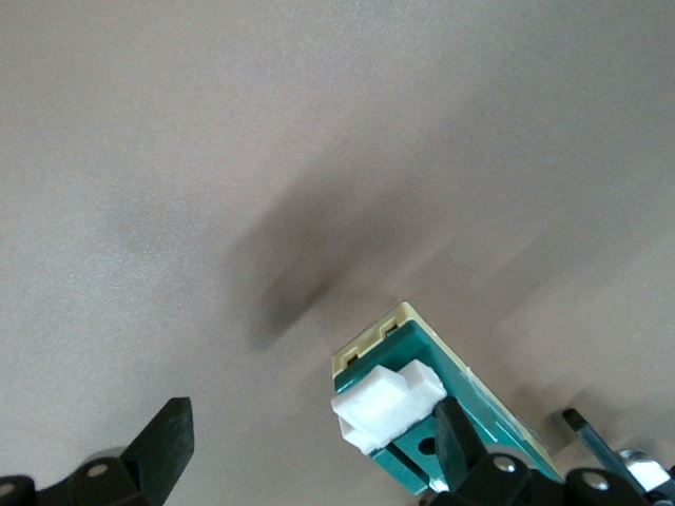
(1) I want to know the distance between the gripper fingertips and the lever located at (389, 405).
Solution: About 3.5 cm straight-line.
